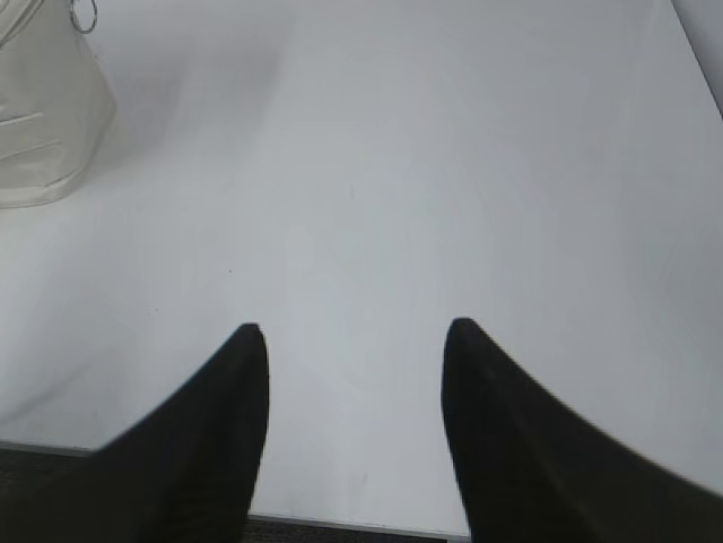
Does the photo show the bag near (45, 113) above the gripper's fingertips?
yes
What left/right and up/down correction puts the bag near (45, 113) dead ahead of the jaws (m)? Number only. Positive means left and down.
[0.199, -0.004]
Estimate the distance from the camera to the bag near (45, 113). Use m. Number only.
0.365
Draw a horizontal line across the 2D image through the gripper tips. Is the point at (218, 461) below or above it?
below
